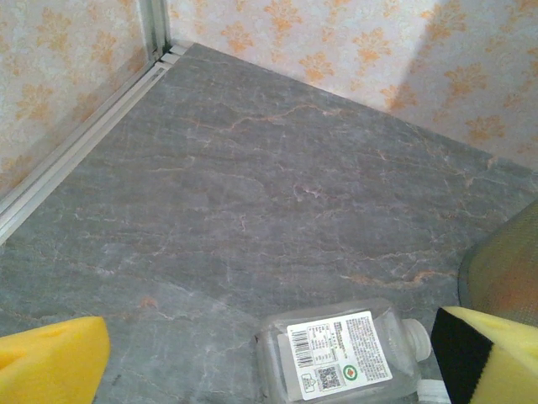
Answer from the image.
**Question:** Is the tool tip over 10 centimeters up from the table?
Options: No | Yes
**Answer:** Yes

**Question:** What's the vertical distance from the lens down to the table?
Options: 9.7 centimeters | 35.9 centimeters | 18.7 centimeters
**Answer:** 35.9 centimeters

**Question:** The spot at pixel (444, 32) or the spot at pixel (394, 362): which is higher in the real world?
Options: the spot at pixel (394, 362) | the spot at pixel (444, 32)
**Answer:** the spot at pixel (444, 32)

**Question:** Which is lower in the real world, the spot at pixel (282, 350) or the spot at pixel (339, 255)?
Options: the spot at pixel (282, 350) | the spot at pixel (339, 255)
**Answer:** the spot at pixel (339, 255)

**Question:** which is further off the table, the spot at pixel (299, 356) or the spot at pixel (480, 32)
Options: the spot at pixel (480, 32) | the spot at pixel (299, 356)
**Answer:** the spot at pixel (480, 32)

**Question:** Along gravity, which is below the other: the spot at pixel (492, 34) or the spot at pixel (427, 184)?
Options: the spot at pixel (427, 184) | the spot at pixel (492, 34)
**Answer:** the spot at pixel (427, 184)

